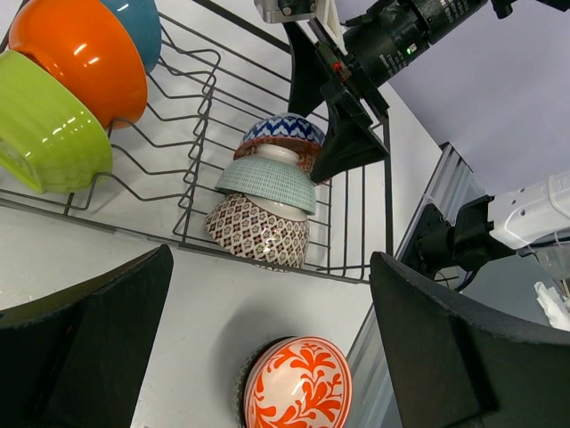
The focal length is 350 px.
Q: How far back from the lens is the point at (403, 93)? (in inches)
A: Around 28.5 inches.
Q: I'm trying to figure out how much farther back the point at (270, 85) is than the point at (103, 53). Any idea? (in inches)
A: Around 10.0 inches.
Q: How much greater is the camera distance to the point at (190, 255) than to the point at (550, 352)? (in inches)
A: Around 13.2 inches.
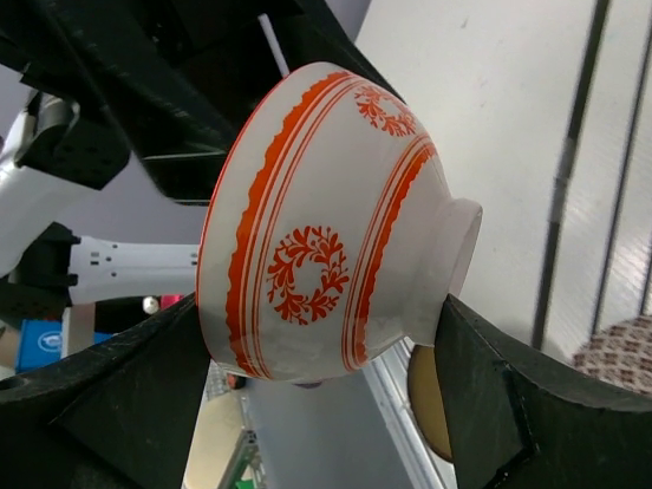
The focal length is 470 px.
Q: How far back from the lens is the point at (315, 413)? (in inches)
A: Around 28.2 inches.
Q: I'm trying to figure out how much farther back the point at (209, 428) is than the point at (441, 478). Any idea? (in inches)
A: Around 46.0 inches.
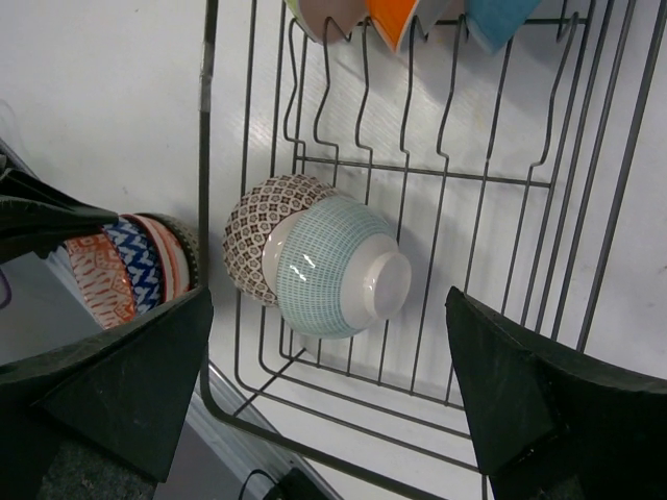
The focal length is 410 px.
Q: How far back from the lens is the point at (252, 63)? (in inches)
A: Around 15.0 inches.
Q: I'm trying to figure out how much farther back the point at (65, 280) is than the point at (87, 347). Any idea? (in inches)
A: Around 17.5 inches.
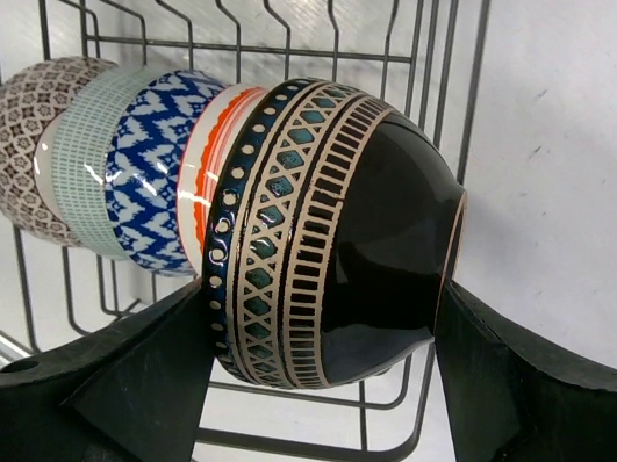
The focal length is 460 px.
Q: How far back from the lens is the point at (176, 449)? (in inches)
A: Around 4.5 inches.
Q: I'm trying to figure out how much farther back the point at (559, 197) is than the point at (24, 447). Any idea? (in inches)
A: Around 9.1 inches.
